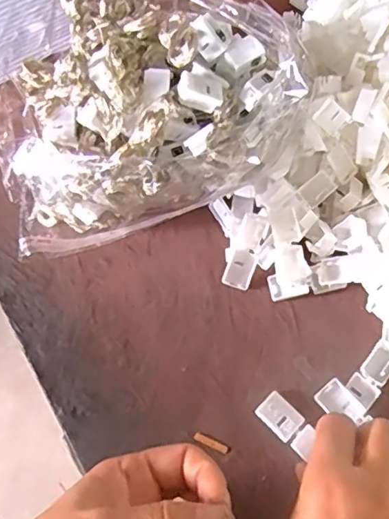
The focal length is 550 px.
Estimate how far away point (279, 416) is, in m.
0.35
